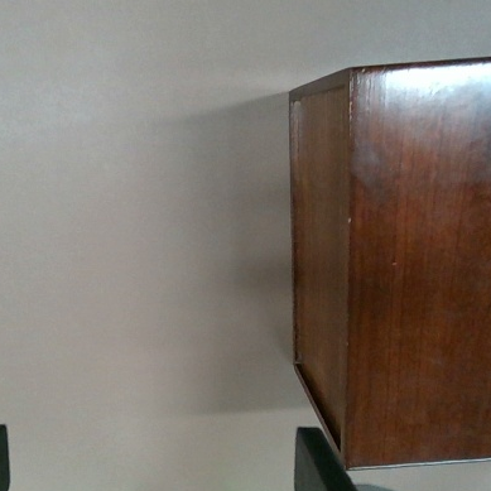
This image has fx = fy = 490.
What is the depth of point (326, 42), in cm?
54.6
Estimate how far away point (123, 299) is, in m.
0.623
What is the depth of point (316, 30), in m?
0.543
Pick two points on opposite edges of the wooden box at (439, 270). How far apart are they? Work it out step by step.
Real size ~ 33.6 cm
Edge pixels: (435, 63), (443, 460)
Size in the image = sqrt((443 - 435)**2 + (460 - 63)**2) = 397 px
